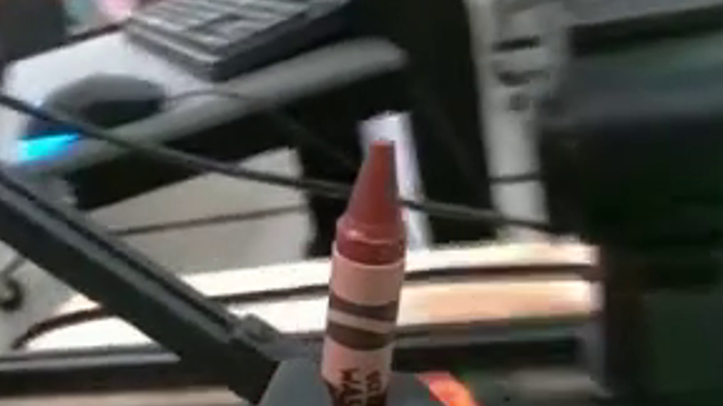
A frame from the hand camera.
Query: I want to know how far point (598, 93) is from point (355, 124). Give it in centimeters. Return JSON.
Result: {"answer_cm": 42.9}
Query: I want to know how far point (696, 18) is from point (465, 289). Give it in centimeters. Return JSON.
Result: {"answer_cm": 18.8}
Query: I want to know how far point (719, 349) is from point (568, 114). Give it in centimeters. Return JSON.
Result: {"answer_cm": 10.5}
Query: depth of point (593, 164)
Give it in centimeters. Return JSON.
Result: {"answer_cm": 26.2}
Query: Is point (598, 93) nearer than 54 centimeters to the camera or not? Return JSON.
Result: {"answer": true}
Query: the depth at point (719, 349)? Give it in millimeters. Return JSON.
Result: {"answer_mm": 294}
